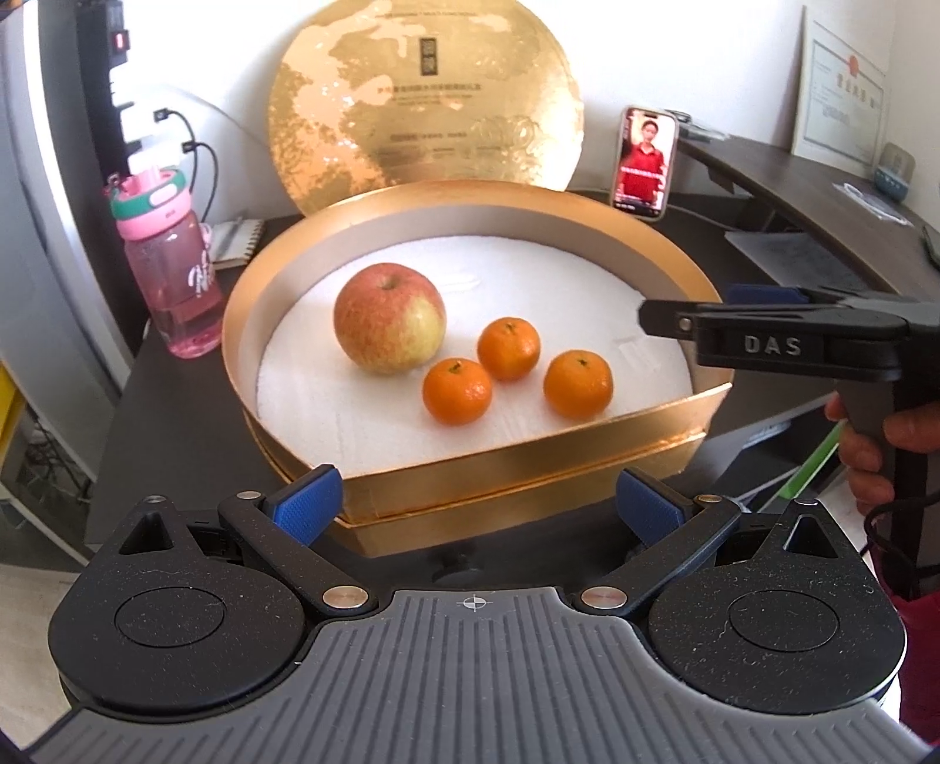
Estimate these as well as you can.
Query: Which piece, left or right, would the apple located at (389, 317) land in if the picture were sliced top to bottom at a point between the apple located at (389, 317) and the phone located at (647, 136)?
Result: left
Query: If the apple located at (389, 317) were perfectly sharp in this shot, would any blur on the phone located at (647, 136) come from it being in front of the focus or behind the focus?
Result: behind the focus
Query: Which horizontal direction in the image must a gripper holding the phone located at (647, 136) go to deliver it to the apple located at (389, 317), left or right?
Result: left
Query: After turning the picture upside down, would the apple located at (389, 317) end up nearer the bottom edge than the phone located at (647, 136)?
Result: no
Query: Making a collage where they overlap and the real depth order is kept, which of the phone located at (647, 136) or the apple located at (389, 317) goes in front?
Result: the apple
